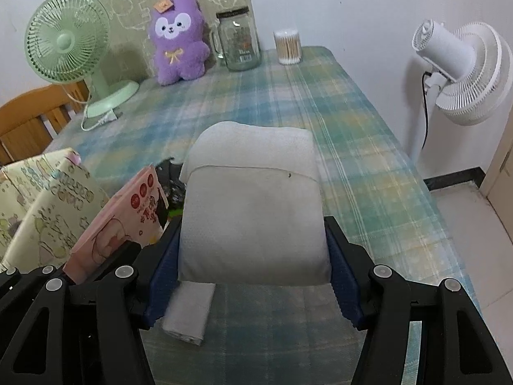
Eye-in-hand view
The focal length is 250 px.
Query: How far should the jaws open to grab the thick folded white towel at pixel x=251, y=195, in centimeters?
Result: 6.3
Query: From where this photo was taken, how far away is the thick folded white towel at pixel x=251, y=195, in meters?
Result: 0.113
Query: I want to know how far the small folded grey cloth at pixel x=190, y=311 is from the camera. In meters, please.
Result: 0.162
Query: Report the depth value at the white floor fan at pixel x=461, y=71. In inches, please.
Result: 16.7
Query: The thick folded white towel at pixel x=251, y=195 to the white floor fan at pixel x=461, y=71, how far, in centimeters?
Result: 62.3
